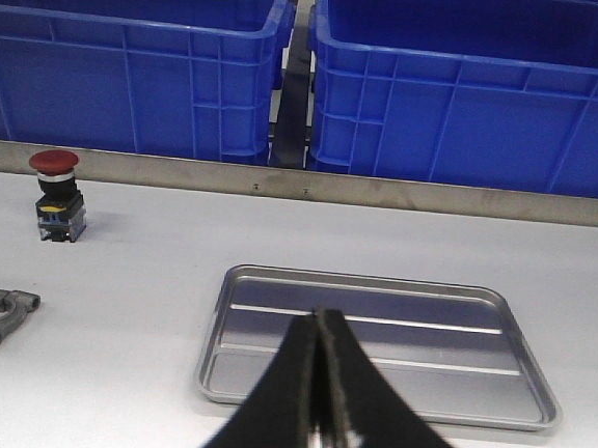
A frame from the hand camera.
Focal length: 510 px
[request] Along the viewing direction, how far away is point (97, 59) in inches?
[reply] around 20.3 in
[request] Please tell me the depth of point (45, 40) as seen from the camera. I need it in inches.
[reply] around 19.9 in
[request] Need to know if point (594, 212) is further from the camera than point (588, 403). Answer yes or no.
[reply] yes
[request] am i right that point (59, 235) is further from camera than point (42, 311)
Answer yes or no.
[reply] yes
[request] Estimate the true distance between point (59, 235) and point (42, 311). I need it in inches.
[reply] around 3.9 in
